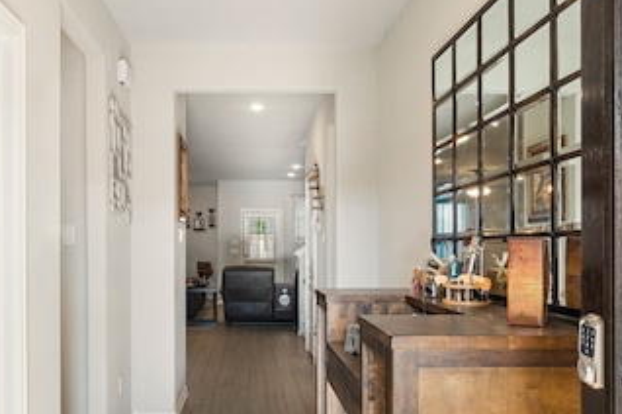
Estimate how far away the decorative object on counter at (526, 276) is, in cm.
142.3
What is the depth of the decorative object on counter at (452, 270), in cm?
196.6
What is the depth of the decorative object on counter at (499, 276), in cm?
197.9
